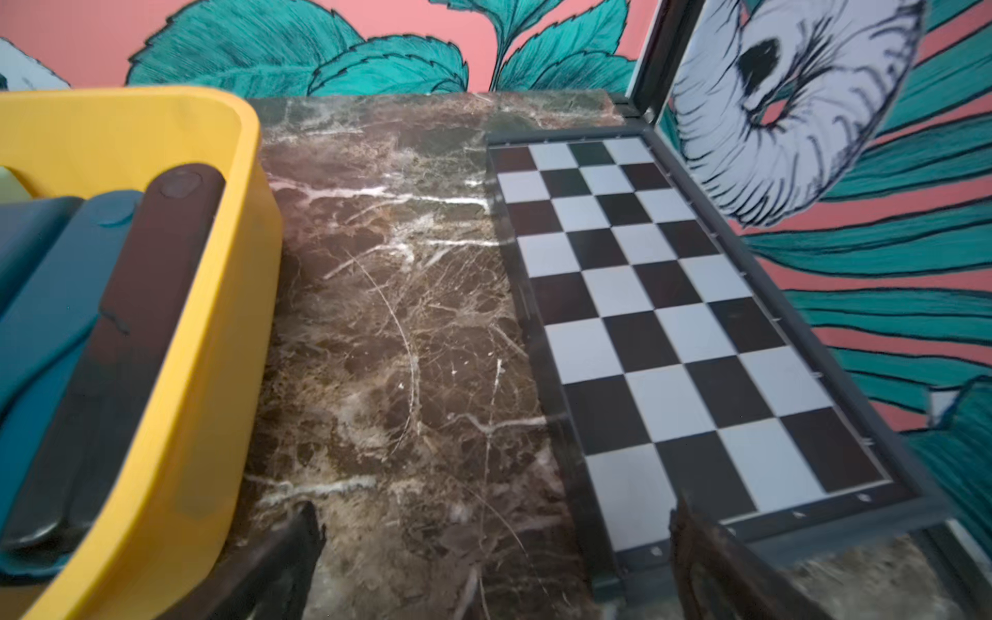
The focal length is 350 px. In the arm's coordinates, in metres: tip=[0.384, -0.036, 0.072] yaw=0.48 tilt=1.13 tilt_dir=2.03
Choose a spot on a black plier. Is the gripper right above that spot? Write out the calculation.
Black plier: pixel (140, 301)
Going straight down, the gripper lands at: (485, 549)
Offset right in the image ≈ -0.127 m
Offset up in the image ≈ 0.062 m
Image right, in the arm's axes = (cos(yaw), sin(yaw)) = (cos(0.48), sin(0.48)) = (0.887, 0.462)
Image up, in the arm's axes = (-sin(yaw), cos(yaw)) = (-0.462, 0.887)
Move = offset right · image right + offset up · image up = -0.127 · (0.887, 0.462) + 0.062 · (-0.462, 0.887) = (-0.141, -0.004) m
Goal = tip + move = (0.384, -0.036) + (-0.141, -0.004) = (0.243, -0.040) m
Length of the move = √((-0.141)² + (-0.004)²) = 0.141 m
Lined up (within 0.02 m)? 0.141 ≥ 0.02, so no
